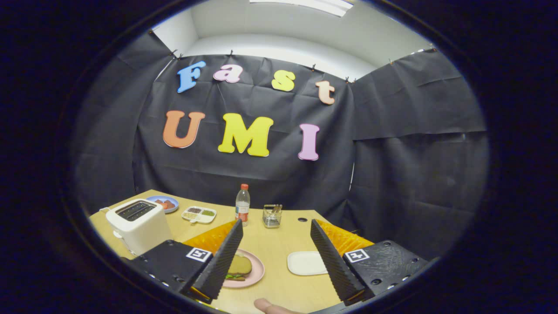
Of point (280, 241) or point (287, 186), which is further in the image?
point (287, 186)

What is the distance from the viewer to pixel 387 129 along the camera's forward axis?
0.750 meters

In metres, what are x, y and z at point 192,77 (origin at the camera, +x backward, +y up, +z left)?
(-0.758, 0.770, 0.746)

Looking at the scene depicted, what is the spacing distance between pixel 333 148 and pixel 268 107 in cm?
61.4

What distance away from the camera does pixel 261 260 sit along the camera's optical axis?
321 mm

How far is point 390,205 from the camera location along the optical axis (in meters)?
0.645

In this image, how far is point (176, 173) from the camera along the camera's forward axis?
29.06 inches

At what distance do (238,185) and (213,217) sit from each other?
1.181 feet

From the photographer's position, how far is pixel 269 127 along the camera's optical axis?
3.132 ft

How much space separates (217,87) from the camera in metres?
0.837

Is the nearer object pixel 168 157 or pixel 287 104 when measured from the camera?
pixel 168 157

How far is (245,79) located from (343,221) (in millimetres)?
1572

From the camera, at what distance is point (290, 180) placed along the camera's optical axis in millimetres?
993

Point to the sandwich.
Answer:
(240, 267)

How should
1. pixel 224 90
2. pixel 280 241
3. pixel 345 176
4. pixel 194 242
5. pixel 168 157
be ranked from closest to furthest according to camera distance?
pixel 194 242, pixel 280 241, pixel 168 157, pixel 224 90, pixel 345 176

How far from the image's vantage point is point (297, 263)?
12.29 inches

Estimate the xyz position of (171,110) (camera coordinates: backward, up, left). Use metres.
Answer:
(-0.720, 0.422, 0.827)

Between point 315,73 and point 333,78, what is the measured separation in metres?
0.194
